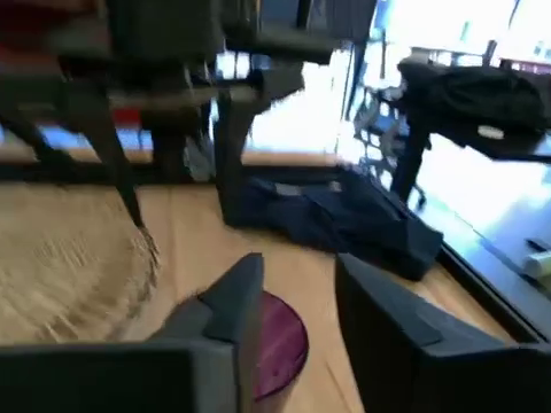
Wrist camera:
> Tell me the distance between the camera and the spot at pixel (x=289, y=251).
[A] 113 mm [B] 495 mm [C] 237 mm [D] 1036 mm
B
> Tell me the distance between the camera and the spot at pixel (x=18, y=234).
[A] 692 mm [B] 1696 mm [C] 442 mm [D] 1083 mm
C
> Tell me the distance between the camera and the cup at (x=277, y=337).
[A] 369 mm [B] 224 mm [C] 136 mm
B
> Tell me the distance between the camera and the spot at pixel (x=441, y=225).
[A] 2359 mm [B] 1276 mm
A
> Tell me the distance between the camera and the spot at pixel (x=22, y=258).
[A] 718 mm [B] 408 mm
B
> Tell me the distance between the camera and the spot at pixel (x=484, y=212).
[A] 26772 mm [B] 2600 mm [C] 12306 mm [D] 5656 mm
B
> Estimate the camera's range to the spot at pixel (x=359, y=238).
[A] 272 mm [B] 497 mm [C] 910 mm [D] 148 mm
B
